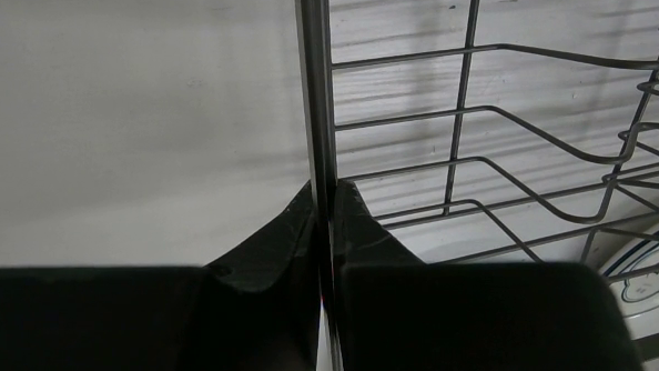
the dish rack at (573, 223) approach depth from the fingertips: 7cm
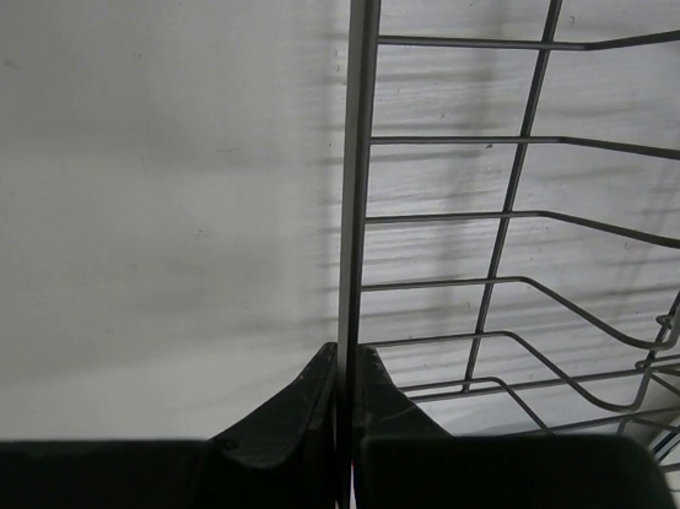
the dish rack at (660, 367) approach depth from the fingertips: 8cm
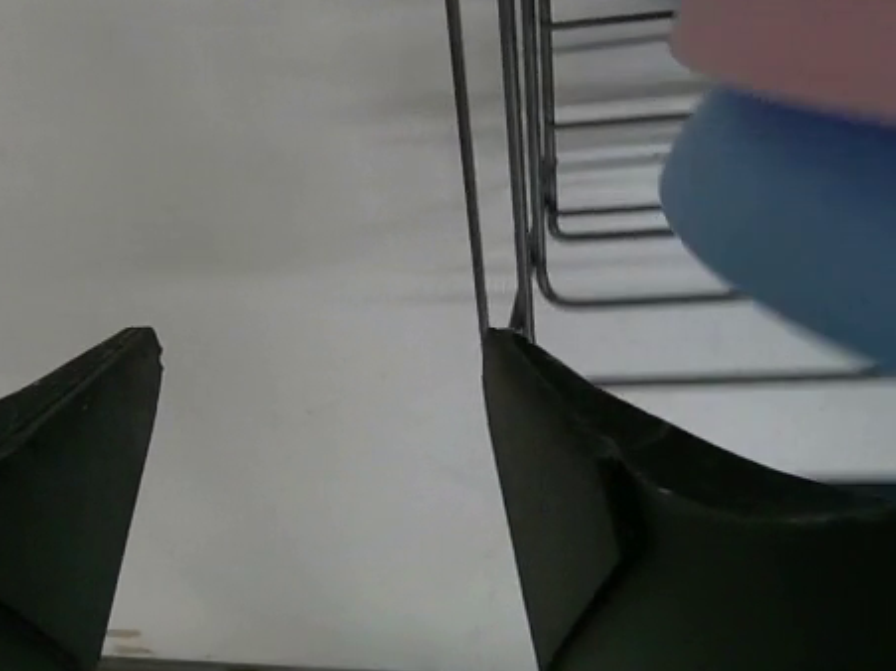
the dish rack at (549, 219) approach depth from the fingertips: 10cm
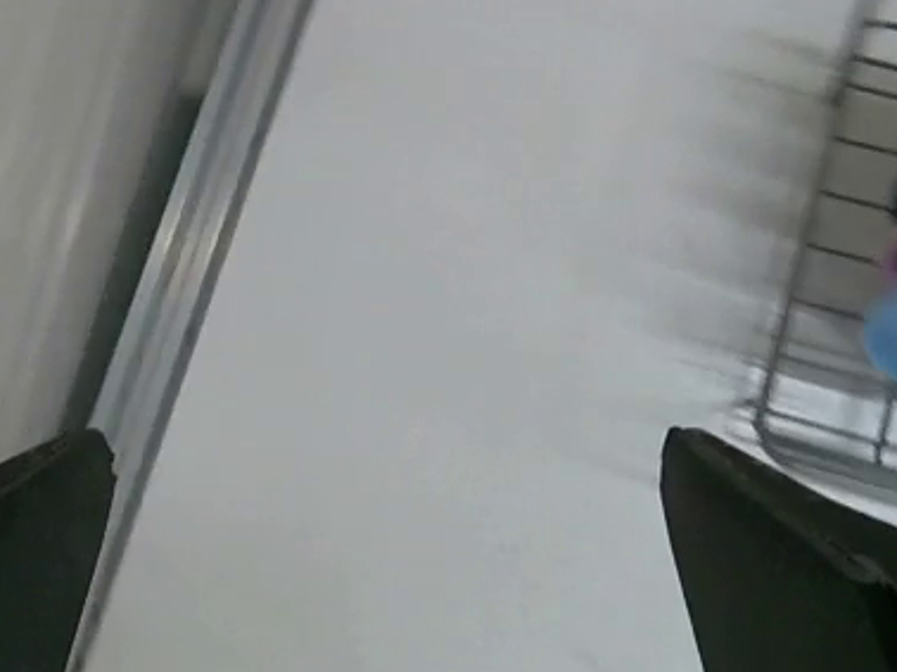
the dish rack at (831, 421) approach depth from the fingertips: 19cm
